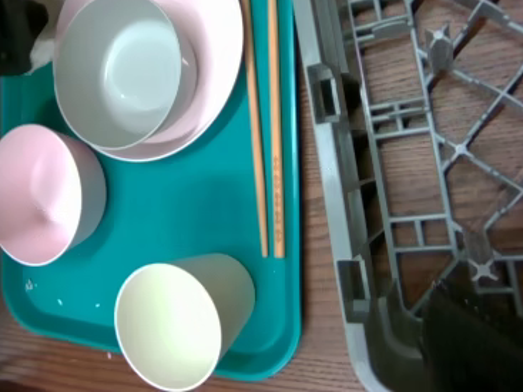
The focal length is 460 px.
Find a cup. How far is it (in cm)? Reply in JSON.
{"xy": [187, 298], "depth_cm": 28.9}
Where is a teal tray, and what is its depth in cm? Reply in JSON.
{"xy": [181, 198], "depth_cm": 37.5}
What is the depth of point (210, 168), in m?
0.36
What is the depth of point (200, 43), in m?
0.36
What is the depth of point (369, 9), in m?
0.31
